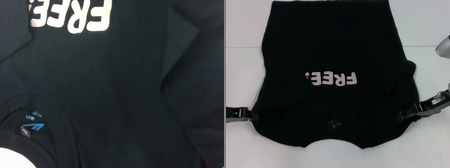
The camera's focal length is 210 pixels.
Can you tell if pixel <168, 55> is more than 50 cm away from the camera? no
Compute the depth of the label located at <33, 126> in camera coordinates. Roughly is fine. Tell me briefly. About 30 cm.
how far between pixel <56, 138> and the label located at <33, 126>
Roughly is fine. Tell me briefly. The distance is about 5 cm.
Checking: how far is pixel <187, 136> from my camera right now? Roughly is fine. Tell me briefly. Depth: 21 cm.
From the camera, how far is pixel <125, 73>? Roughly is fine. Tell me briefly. The camera is 26 cm from pixel <125, 73>.
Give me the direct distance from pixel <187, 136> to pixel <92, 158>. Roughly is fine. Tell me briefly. About 11 cm.
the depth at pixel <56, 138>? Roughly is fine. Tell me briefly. The camera is 28 cm from pixel <56, 138>.
